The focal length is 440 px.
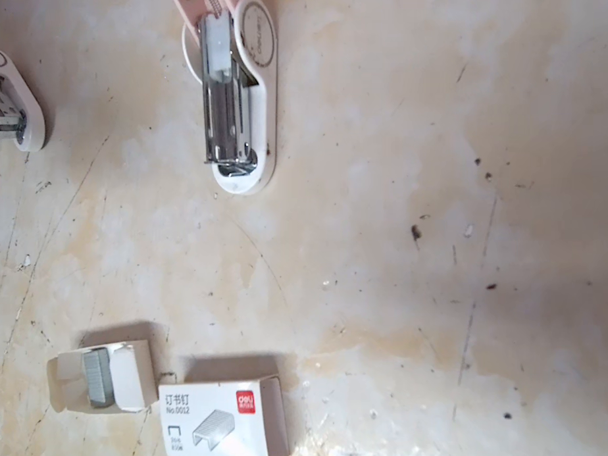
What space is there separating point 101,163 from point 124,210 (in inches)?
1.17

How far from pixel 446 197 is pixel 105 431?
20.6 centimetres

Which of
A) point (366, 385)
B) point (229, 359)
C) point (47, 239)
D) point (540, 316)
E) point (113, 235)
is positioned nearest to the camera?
point (540, 316)

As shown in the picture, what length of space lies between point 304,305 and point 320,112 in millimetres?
70

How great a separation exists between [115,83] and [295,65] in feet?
0.344

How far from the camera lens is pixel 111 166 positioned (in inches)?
8.97

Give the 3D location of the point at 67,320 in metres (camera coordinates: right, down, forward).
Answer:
(-0.136, 0.050, 0.244)

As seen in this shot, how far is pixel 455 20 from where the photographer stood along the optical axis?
0.151 metres

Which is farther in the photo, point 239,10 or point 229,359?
point 229,359

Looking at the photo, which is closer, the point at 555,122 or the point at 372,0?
the point at 555,122

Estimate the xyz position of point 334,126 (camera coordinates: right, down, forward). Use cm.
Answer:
(1.1, -3.5, 17.0)

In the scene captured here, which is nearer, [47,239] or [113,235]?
[113,235]

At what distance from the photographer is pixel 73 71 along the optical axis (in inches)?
9.62

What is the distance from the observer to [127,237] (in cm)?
22.2

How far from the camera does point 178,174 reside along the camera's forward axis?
8.11 inches

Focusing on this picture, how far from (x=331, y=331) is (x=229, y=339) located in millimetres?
50

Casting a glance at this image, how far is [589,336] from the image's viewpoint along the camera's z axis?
0.129 metres

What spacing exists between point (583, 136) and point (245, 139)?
11.1cm

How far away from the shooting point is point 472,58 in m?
0.148

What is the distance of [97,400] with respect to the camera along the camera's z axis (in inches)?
8.66

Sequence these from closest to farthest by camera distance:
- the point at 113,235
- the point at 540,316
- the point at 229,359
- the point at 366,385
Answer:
the point at 540,316 → the point at 366,385 → the point at 229,359 → the point at 113,235

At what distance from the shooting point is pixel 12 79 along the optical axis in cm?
24.6

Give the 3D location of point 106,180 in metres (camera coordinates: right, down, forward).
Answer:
(-0.103, -0.022, 0.229)
